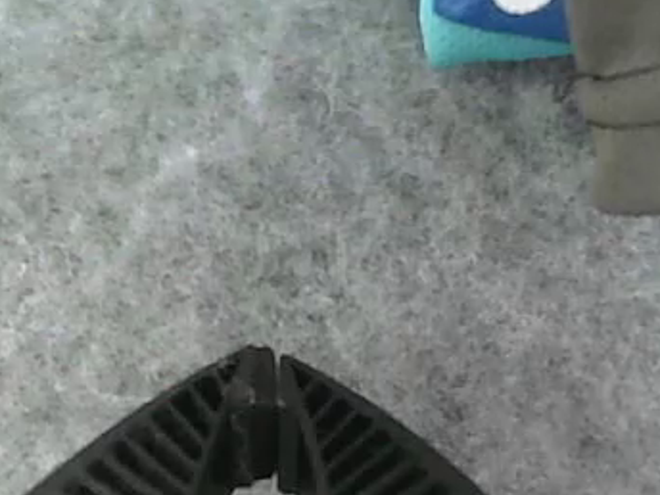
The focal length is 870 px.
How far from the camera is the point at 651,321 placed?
0.426 ft

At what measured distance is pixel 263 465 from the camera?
11.8 cm

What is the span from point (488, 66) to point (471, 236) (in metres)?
0.03

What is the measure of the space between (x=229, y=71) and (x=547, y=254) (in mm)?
56

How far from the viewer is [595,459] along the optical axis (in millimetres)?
129

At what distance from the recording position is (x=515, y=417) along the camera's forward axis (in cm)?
13.0

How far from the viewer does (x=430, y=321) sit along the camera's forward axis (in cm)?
13.1

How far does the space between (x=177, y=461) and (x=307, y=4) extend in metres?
0.07

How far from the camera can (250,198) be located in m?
0.13

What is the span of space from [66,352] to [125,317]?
0.035ft

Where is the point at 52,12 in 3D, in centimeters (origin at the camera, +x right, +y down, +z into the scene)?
(-4.4, -3.7, 13.5)

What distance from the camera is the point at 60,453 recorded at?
13.3cm

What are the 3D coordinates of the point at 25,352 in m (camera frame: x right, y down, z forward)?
(-0.047, 0.016, 0.134)

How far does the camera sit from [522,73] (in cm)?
13.2

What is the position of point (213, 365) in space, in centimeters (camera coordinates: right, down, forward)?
(-1.7, 1.7, 12.5)

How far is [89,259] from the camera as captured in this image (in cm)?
13.4
